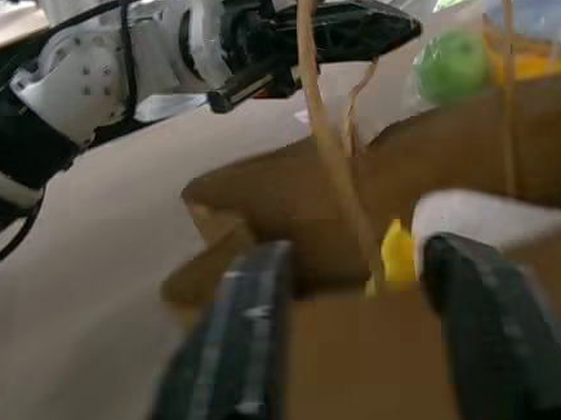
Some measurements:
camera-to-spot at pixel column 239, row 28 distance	11.6 in
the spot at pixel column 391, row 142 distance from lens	9.1 in
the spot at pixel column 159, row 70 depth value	13.2 in
